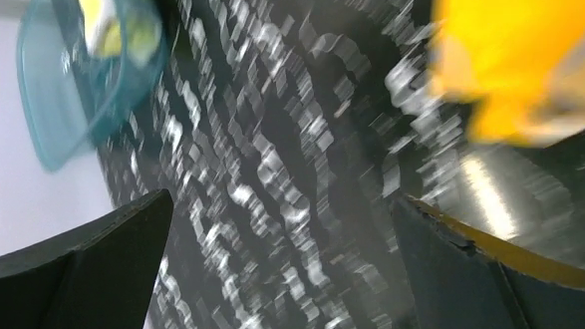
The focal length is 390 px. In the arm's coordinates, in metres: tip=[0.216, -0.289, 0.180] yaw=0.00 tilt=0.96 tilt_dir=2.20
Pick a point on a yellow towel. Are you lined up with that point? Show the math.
Yellow towel: at (515, 10)
Where the gripper would land if lowered straight down: (432, 157)
Gap right in the image ≈ 0.057 m
Gap up in the image ≈ 0.083 m
Image right, in the arm's axes = (cos(yaw), sin(yaw)) = (cos(0.00), sin(0.00)) = (1.000, 0.000)
Image up, in the arm's axes = (-sin(yaw), cos(yaw)) = (0.000, 1.000)
Move = gap right × image right + gap up × image up = 0.057 × (1.000, 0.000) + 0.083 × (0.000, 1.000) = (0.057, 0.083) m
Target = tip + move = (0.216, -0.289) + (0.057, 0.083) = (0.273, -0.206) m
Length of the move = √(0.057² + 0.083²) = 0.101 m
Lined up (within 0.02 m)? 0.101 ≥ 0.02, so no
